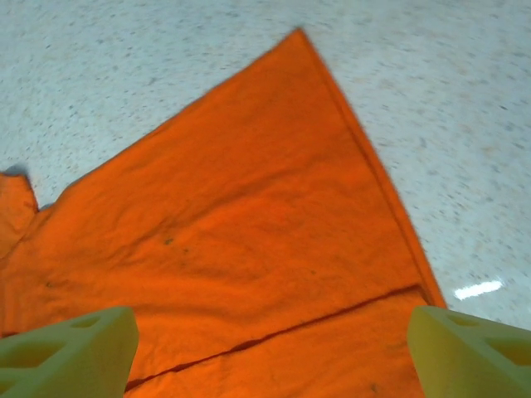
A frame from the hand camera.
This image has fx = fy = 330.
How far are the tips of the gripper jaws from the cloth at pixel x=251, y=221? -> 21.3 cm
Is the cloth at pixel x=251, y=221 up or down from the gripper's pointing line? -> down
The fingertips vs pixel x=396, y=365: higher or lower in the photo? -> higher
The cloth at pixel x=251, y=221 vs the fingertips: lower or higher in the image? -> higher
